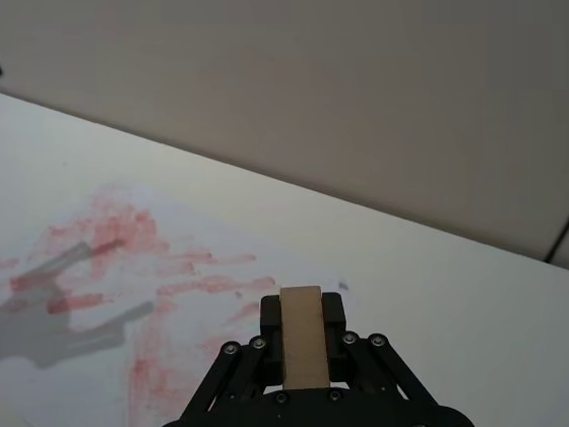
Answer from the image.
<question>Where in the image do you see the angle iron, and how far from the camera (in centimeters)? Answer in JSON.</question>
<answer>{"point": null, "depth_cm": null}</answer>
